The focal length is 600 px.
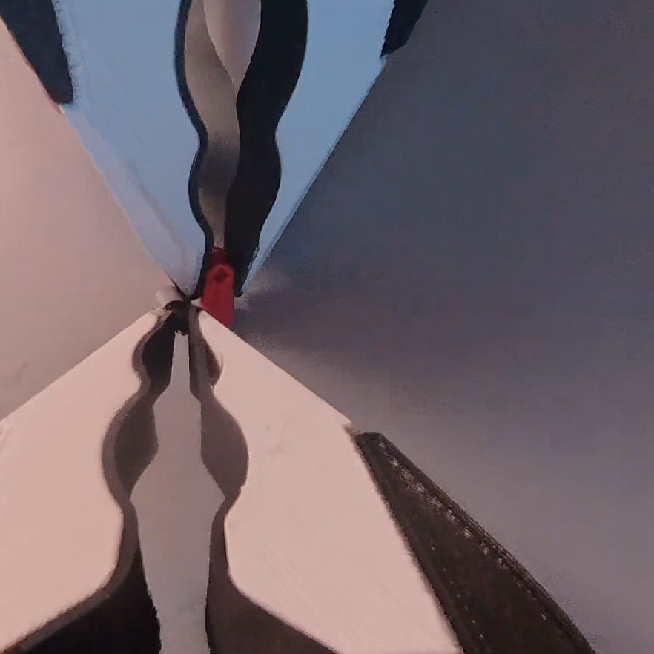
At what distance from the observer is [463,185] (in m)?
0.186

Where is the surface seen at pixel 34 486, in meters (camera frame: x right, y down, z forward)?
(-0.042, 0.023, 0.077)

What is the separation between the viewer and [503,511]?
0.572 ft

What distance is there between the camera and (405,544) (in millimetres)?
80

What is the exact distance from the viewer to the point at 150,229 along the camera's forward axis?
130mm

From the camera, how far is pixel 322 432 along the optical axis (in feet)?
0.324

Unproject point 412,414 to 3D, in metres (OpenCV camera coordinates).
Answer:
(0.021, 0.025, 0.173)

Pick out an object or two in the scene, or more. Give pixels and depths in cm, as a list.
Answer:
- red connector (219,291): 15.1 cm

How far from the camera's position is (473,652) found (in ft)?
0.222

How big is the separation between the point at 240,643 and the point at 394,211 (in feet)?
0.441

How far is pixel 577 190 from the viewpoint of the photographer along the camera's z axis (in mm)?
191

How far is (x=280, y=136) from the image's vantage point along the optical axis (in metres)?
0.125

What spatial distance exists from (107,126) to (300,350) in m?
0.083
